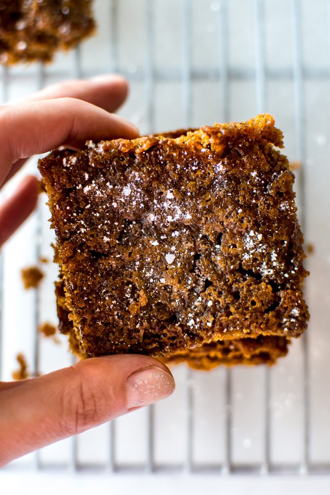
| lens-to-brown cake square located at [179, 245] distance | 18.1 centimetres |
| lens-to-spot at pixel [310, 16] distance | 25.7 centimetres |
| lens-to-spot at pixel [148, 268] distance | 18.2 centimetres |
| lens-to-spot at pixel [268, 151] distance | 17.6 centimetres |
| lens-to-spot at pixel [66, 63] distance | 25.9 centimetres |
